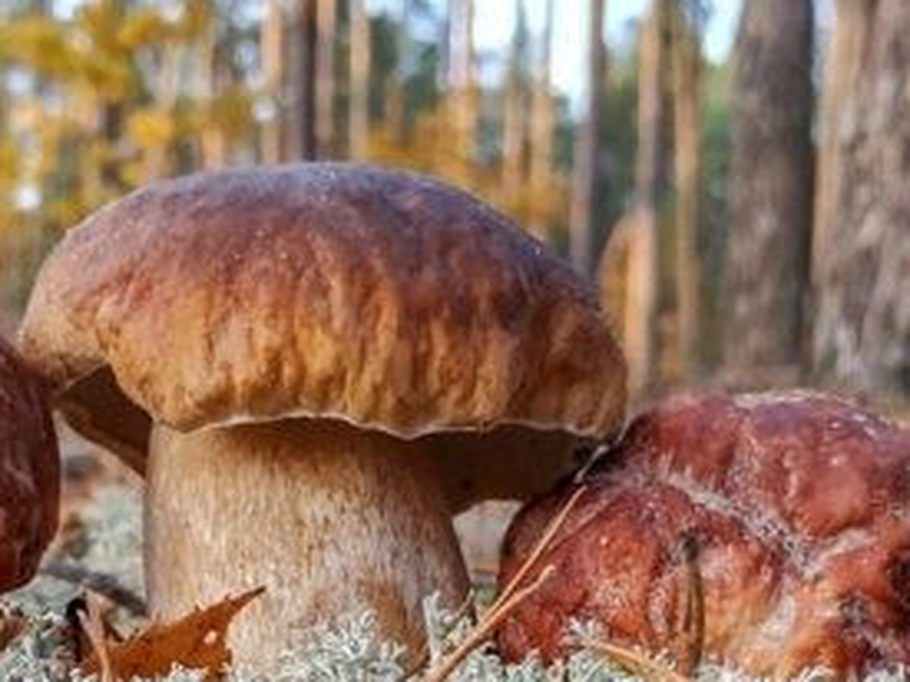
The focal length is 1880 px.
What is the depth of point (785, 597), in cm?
28.4
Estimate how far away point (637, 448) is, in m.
0.310
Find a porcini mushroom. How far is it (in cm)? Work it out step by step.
Location: (322, 382)
Edges: (24, 349), (620, 415)
Size in pixels = √((620 - 24)² + (415 - 349)²) = 600 px
Physical size ≈ 9.5 cm
Depth = focal length · physical size / size in pixels = 1880 · 9.5 / 600 = 29.8 cm
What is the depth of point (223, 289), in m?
0.287
